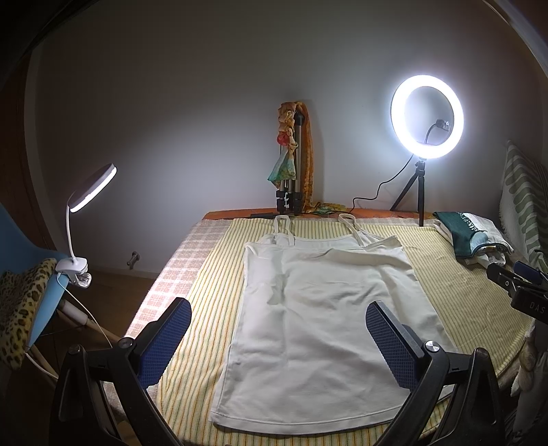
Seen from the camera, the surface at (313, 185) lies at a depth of 663 mm.
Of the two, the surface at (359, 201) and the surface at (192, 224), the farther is the surface at (192, 224).
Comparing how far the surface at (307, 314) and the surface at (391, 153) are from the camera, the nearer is the surface at (307, 314).
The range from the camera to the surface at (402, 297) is 323 mm.
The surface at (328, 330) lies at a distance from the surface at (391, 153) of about 579 mm.
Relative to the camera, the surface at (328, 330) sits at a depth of 298 mm.
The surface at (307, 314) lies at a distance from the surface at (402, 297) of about 181 mm.
